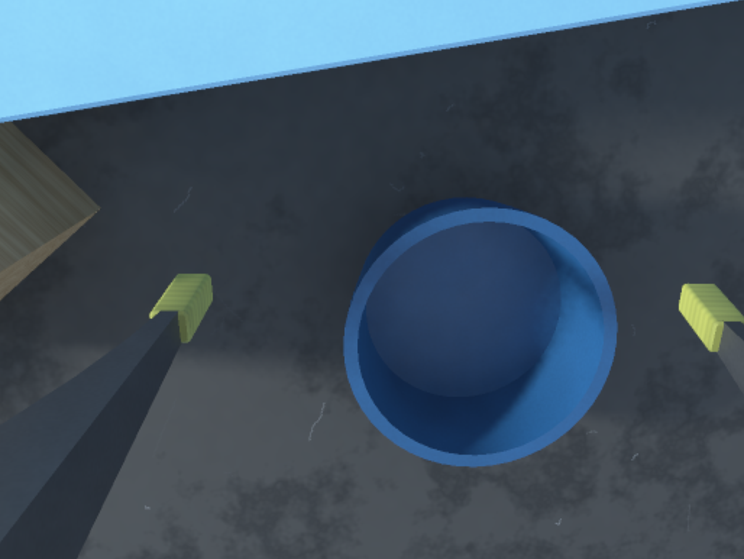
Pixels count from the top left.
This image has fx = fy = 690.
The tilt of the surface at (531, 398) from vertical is 7°.
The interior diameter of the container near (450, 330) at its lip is 7 cm.
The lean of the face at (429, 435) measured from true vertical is 6°.
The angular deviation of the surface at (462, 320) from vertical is 90°.
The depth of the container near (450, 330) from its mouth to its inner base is 3 cm.
